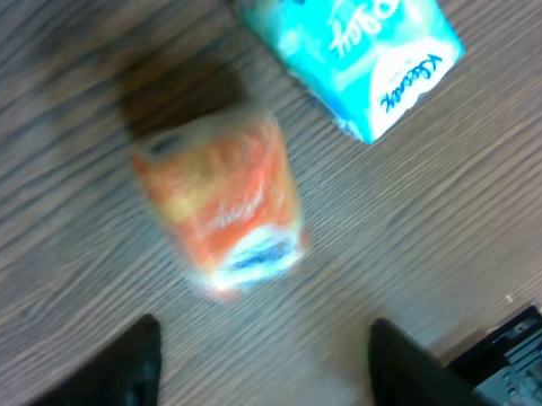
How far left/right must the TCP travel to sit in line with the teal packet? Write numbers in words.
Right: three centimetres
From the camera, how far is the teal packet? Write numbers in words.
Thirteen centimetres
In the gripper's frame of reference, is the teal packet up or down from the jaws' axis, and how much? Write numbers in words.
Up: seven centimetres
